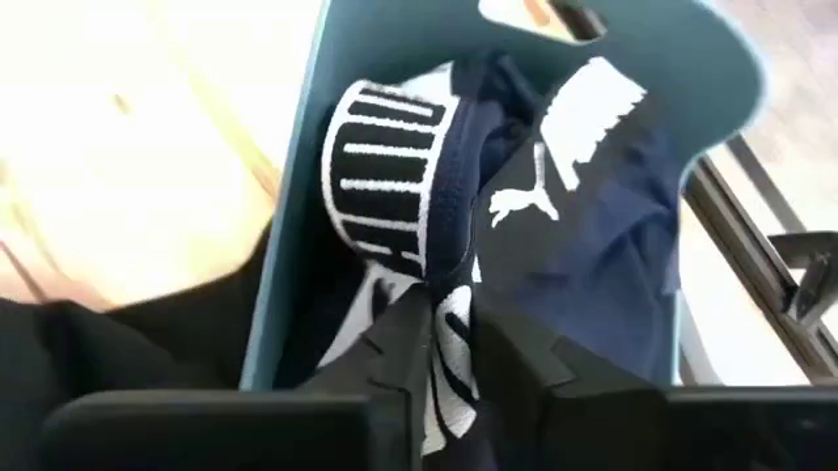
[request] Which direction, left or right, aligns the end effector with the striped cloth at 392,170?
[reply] It's left for the striped cloth at 392,170.
